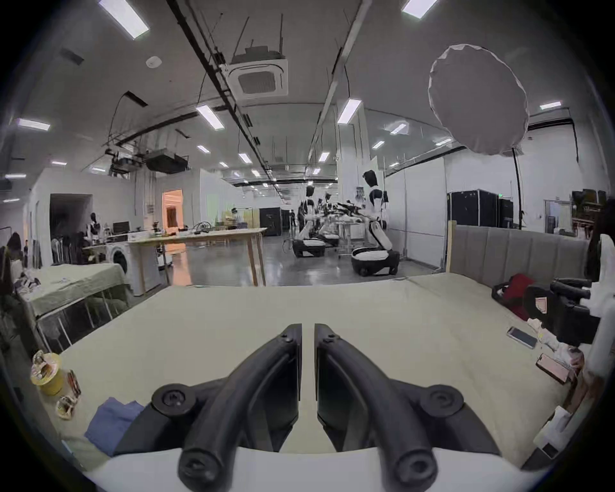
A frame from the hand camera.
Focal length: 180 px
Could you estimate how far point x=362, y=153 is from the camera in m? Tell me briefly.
Maybe 5.6 m.
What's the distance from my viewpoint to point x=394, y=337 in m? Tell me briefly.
It's roughly 0.5 m from the lens.
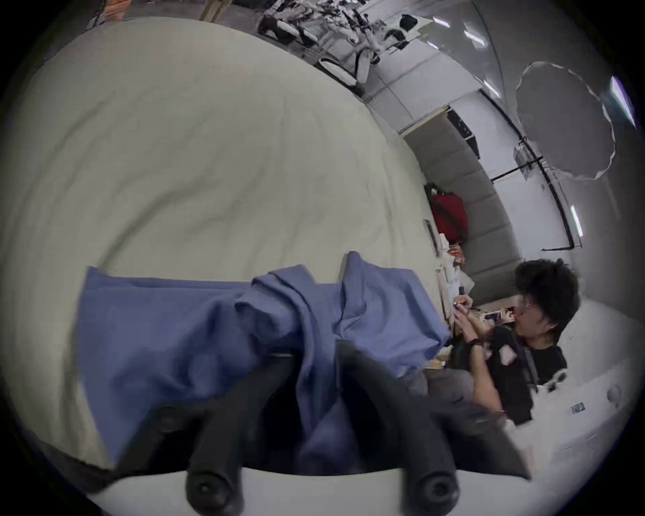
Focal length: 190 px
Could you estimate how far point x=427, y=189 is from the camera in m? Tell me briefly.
Maybe 0.8 m.
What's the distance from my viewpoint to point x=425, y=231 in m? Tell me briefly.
It's roughly 0.6 m from the lens.
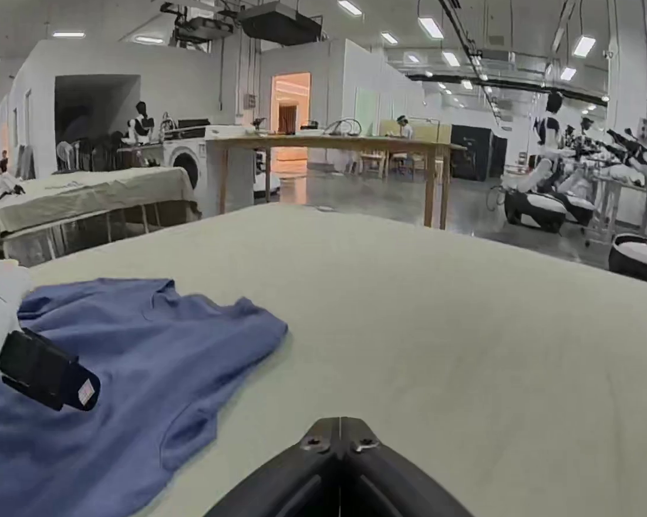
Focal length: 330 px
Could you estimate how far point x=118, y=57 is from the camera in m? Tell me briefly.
Maybe 5.4 m.
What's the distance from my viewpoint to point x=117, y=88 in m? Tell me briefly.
It's roughly 6.0 m from the lens.
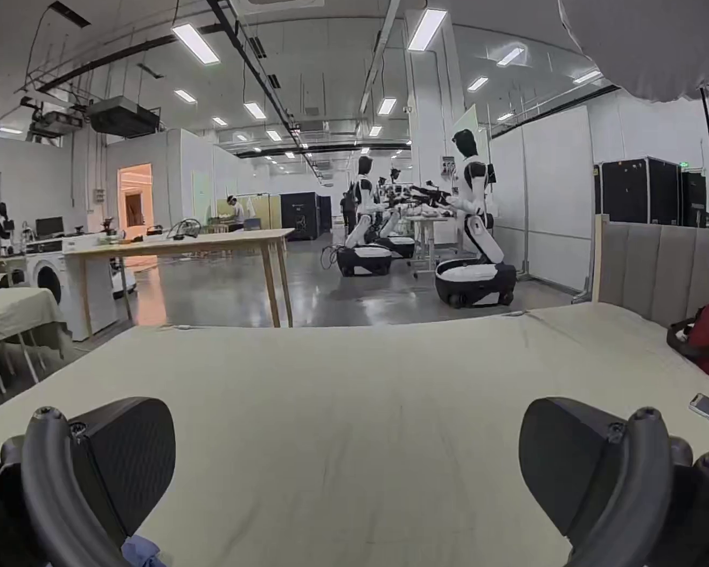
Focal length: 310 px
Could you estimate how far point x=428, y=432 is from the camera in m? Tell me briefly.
Maybe 0.5 m.
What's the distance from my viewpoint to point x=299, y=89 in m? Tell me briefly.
It's roughly 7.8 m from the lens.
